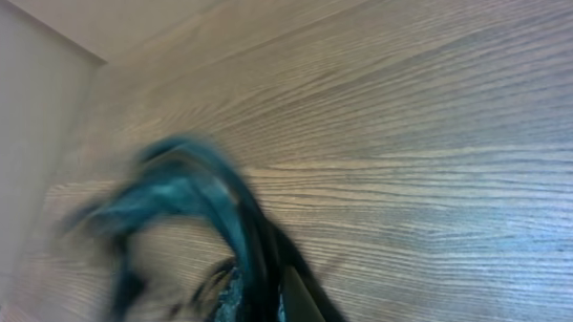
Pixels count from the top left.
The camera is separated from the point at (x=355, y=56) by 41.2 cm.
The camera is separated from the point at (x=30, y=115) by 87.6 cm.
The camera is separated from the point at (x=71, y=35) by 89.3 cm.
